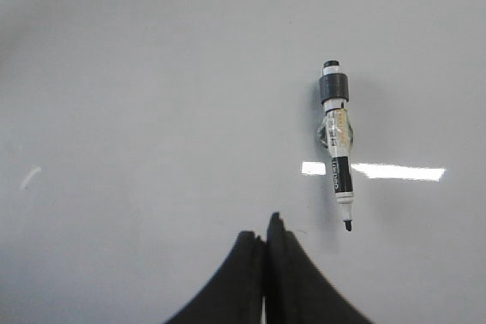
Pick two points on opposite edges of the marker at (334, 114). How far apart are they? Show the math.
Physical size ≈ 11.4 cm
Opposite edges: (334, 61), (336, 199)
Apparent size = √((336 - 334)² + (199 - 61)²) = 138 px
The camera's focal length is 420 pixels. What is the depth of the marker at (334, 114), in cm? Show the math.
Depth = focal length × physical size / apparent size = 420 × 11.4 / 138 = 34.7 cm
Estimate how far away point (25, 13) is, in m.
0.374
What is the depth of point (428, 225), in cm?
35.7
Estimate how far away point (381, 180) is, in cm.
36.1
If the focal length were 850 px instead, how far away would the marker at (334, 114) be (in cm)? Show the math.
Depth = focal length × physical size / apparent size = 850 × 11.4 / 138 = 70.2 cm
